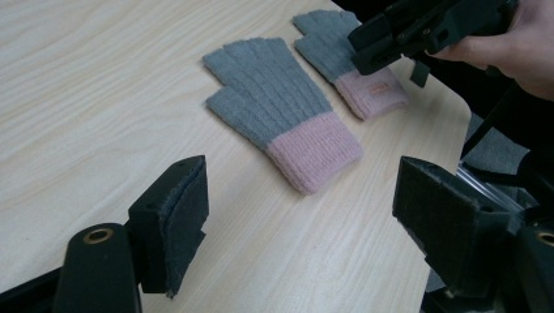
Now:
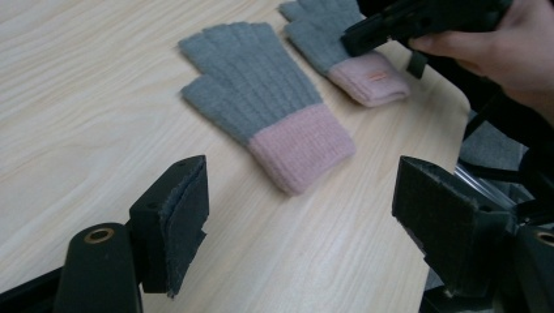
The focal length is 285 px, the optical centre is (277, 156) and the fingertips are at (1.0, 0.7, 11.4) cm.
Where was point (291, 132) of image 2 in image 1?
[304, 138]
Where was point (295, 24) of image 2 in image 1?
[305, 38]
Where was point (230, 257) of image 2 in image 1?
[252, 249]
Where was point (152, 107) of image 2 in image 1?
[180, 116]
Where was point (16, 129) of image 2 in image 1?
[68, 136]
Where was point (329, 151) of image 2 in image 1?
[339, 155]
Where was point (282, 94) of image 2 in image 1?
[296, 103]
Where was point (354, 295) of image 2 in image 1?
[363, 285]
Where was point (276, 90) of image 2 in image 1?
[290, 100]
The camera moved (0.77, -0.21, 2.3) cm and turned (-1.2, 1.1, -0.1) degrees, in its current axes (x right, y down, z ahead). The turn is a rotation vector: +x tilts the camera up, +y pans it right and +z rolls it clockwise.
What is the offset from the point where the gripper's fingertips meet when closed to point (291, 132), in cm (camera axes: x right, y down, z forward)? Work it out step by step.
In image 1: (304, 138)
Lens distortion: small
Without the rotation = (304, 138) rotated by (1.2, -1.1, 0.1) degrees = (299, 132)
Disparity in x = 299 − 291 = 8 px, too small to triangulate
Depth ≈ 21.0 cm
Right of the camera = (x − centre x) × depth / focal length = (291 − 277) × 21.0 / 285 = 1.0 cm
Down from the camera = (y − centre y) × depth / focal length = (132 − 156) × 21.0 / 285 = -1.8 cm
From the fingertips = (right, down, depth) − fingertips = (1.0, -1.8, 21.0) − (1.0, 0.7, 11.4) = (0.0, -2.5, 9.6) cm
Between the fingers? no
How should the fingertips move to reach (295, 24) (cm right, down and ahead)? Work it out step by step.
In image 1: (305, 38)
Lens distortion: small
Without the rotation = (305, 38) rotated by (1.2, -1.1, 0.1) degrees = (300, 31)
Disparity in y = 31 − 24 = 7 px, too small to triangulate
Depth ≈ 28.3 cm
Right of the camera ≈ 1.9 cm
Down from the camera ≈ -13.3 cm
From the fingertips = (right, down, depth) − fingertips = (1.9, -13.3, 28.3) − (1.0, 0.7, 11.4) = (0.9, -14.0, 16.9) cm
Between the fingers? no
